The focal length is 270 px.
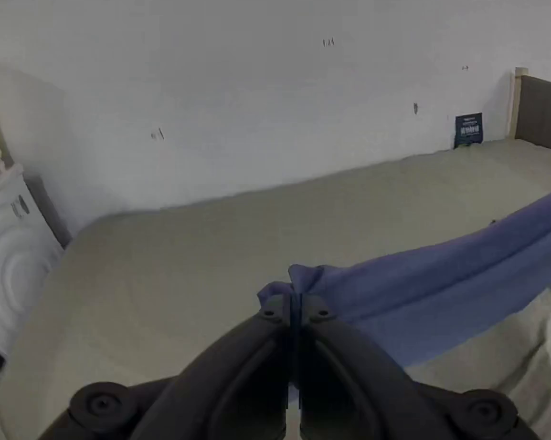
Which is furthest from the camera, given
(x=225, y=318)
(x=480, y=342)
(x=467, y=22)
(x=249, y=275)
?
(x=467, y=22)

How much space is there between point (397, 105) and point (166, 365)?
1067 millimetres

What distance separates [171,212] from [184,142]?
0.253 m

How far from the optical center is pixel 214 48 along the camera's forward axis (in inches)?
28.70

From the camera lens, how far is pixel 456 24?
27.55 inches

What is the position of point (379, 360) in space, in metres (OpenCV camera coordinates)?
(0.029, 0.042, 0.069)

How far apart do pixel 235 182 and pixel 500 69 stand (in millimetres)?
1298

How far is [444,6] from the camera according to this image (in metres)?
0.660

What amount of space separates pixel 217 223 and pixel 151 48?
61.3 cm

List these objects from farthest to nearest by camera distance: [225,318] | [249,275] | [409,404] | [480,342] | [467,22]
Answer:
[467,22]
[249,275]
[225,318]
[480,342]
[409,404]

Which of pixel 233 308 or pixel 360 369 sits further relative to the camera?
pixel 233 308

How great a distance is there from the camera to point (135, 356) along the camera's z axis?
0.462 m

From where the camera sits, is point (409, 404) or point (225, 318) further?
point (225, 318)

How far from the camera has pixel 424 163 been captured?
90.3cm

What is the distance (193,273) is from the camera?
649 millimetres

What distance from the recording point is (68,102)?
0.751 m

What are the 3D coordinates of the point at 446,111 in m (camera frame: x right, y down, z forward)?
(0.714, -0.440, 0.917)

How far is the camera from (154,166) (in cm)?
93.3

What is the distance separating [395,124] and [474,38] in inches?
21.57

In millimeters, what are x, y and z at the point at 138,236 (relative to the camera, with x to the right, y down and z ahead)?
(-454, 63, 831)

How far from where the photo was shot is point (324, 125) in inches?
35.82

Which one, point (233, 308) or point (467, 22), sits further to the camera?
point (467, 22)

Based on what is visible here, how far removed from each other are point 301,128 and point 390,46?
450 millimetres
